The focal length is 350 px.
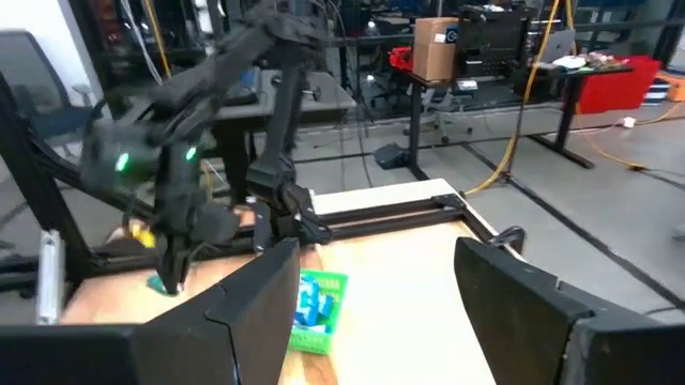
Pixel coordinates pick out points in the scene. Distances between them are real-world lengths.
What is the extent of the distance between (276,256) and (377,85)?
3806 millimetres

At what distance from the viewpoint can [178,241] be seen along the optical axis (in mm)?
449

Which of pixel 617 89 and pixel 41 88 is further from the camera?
pixel 617 89

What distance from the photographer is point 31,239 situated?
221.6cm

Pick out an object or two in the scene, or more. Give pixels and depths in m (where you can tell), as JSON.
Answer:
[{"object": "cardboard box", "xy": [436, 48], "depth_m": 2.199}, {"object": "table stand desks", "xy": [580, 77]}]

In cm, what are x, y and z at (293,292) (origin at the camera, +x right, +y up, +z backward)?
(-1.5, -2.8, -9.6)

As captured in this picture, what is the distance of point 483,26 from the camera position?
2.02 m

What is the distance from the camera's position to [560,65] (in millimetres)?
2431

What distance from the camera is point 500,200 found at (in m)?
2.43

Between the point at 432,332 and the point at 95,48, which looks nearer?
the point at 432,332

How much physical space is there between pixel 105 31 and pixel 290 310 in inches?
153.56

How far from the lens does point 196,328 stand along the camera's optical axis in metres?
0.06

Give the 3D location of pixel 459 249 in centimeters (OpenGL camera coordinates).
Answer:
(3.3, -1.7, -10.2)

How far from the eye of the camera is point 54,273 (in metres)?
0.54

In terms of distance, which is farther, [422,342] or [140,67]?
[140,67]

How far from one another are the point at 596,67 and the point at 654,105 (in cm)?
231.5

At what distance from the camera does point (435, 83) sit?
2.29 metres

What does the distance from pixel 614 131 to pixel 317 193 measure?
3.10 m
